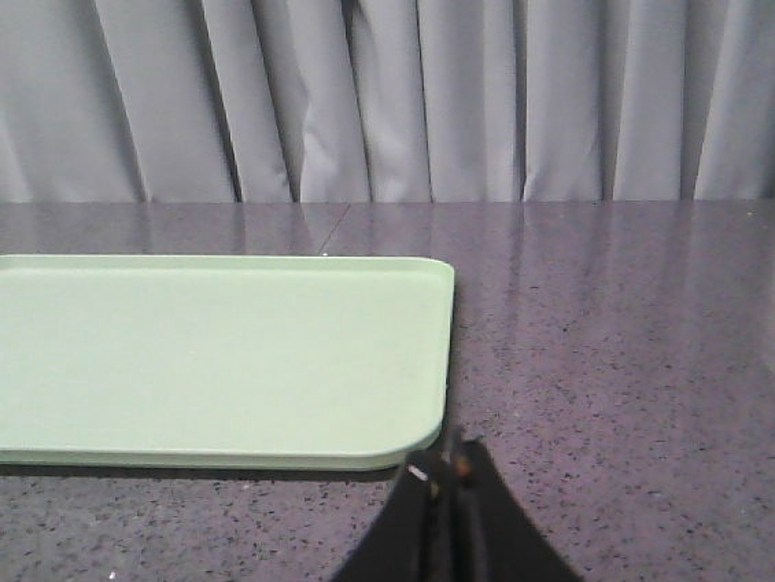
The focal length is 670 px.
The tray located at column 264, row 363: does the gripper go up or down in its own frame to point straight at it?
down

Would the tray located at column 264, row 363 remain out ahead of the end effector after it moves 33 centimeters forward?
no

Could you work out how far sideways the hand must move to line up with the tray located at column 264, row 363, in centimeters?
10.0 left

